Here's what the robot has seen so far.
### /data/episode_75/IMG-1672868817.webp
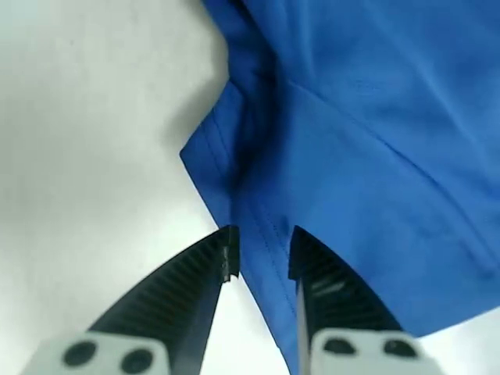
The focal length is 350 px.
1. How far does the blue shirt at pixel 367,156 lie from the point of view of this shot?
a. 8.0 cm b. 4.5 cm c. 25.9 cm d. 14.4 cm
d. 14.4 cm
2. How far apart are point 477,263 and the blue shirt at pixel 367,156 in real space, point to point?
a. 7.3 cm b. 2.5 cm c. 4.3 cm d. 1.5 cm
a. 7.3 cm
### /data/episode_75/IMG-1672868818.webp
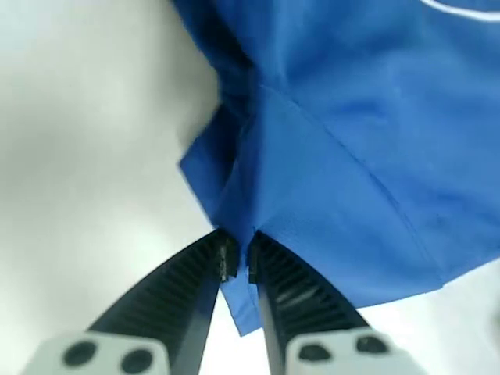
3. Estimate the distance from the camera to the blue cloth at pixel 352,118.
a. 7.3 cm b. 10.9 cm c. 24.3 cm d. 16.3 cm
d. 16.3 cm
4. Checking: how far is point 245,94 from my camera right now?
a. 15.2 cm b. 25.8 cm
a. 15.2 cm
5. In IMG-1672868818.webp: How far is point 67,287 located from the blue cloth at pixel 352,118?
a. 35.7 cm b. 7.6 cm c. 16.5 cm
c. 16.5 cm
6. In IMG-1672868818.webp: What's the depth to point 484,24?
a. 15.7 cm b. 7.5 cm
a. 15.7 cm
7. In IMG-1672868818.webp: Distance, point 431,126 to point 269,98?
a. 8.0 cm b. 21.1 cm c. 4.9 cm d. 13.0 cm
a. 8.0 cm
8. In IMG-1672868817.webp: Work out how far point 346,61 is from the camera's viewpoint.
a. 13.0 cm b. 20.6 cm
a. 13.0 cm
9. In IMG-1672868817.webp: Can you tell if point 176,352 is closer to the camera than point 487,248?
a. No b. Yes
b. Yes
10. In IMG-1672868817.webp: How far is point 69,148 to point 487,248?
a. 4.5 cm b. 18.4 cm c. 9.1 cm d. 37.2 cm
b. 18.4 cm
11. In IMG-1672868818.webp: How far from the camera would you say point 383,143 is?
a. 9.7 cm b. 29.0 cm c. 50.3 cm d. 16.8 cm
d. 16.8 cm
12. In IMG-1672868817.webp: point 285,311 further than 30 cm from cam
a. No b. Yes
a. No
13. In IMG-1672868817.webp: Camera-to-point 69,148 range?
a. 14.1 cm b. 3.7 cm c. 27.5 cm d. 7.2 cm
a. 14.1 cm
